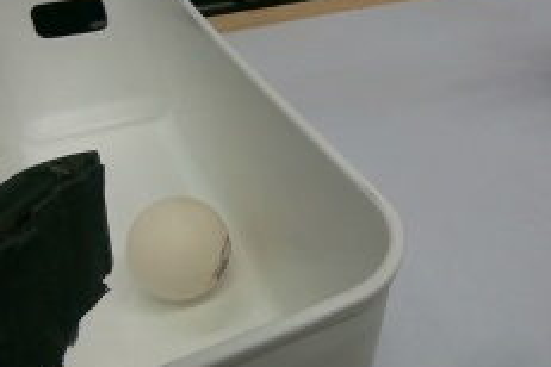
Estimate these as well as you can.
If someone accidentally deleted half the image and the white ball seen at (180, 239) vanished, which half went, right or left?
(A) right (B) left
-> B
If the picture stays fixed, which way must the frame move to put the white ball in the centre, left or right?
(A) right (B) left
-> B
